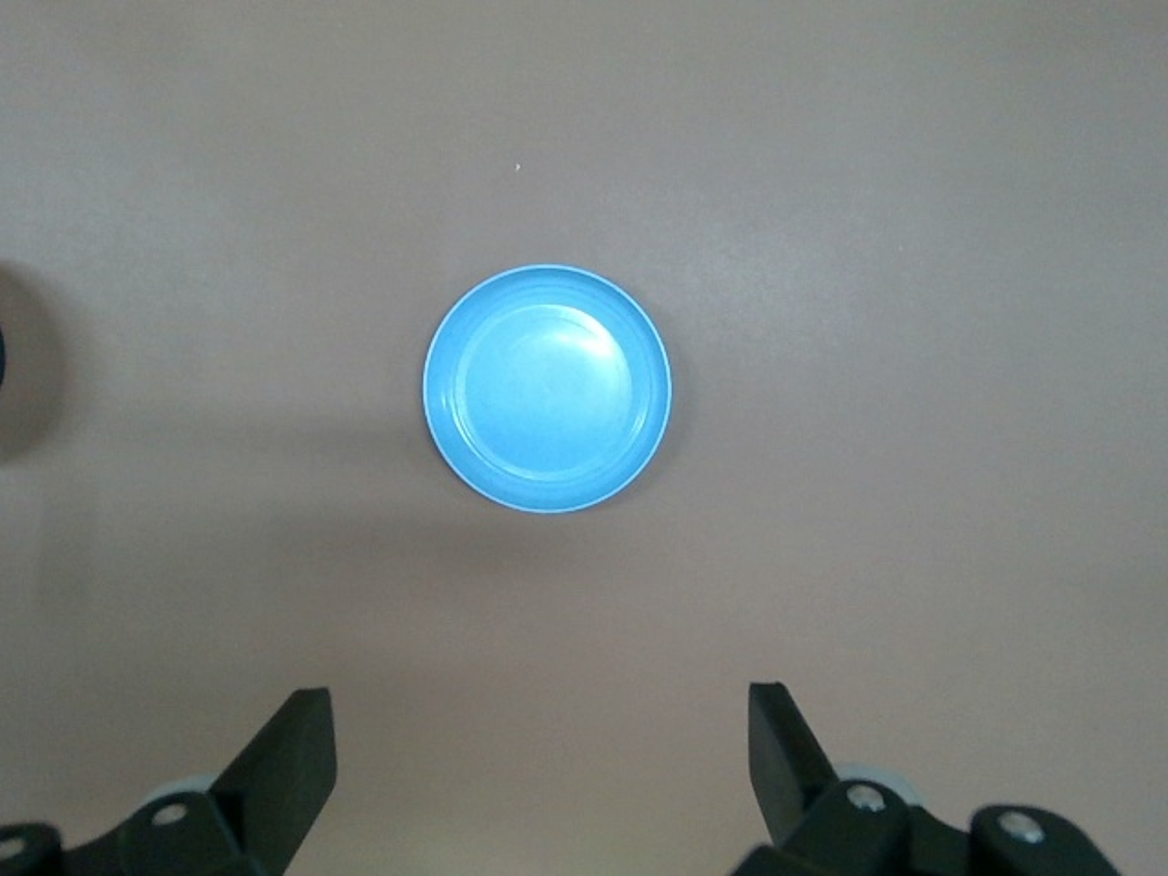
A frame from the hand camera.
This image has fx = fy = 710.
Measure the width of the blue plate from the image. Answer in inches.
7.7

